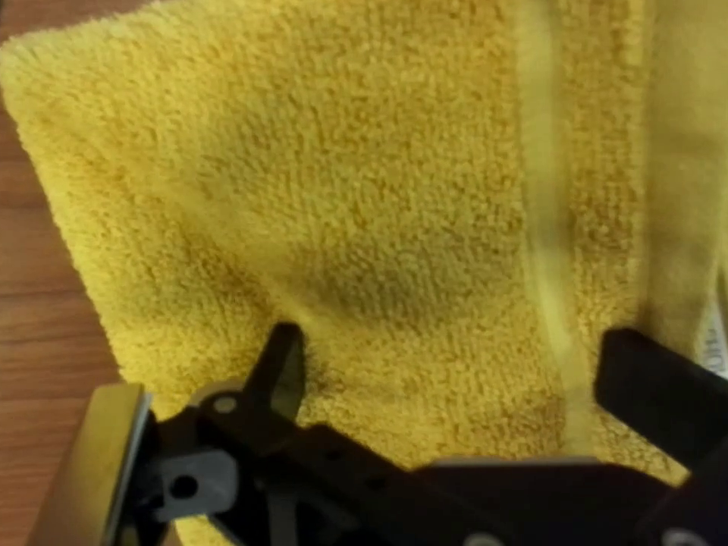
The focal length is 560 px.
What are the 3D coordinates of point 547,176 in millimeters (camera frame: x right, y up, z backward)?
(48, 25, -147)

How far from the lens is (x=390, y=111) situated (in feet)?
0.46

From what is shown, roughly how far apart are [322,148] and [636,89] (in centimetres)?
8.0

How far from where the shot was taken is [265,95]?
5.49 inches

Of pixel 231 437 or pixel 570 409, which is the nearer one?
pixel 231 437

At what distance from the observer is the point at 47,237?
16.7 cm

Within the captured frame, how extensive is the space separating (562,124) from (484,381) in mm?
74

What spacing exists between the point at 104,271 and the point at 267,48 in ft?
0.25

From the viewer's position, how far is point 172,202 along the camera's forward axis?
0.495ft

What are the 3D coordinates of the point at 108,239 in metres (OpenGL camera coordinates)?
(-0.071, 0.009, -0.154)

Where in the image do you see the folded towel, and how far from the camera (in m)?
[384, 174], 0.146 m

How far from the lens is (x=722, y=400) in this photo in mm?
115

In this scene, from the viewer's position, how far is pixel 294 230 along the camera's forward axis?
5.88 inches

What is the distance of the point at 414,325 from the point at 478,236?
0.03 metres

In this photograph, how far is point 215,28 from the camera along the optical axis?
13.6cm

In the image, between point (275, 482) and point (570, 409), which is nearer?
point (275, 482)

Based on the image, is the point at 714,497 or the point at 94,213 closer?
the point at 714,497

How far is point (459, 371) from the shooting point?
162 mm
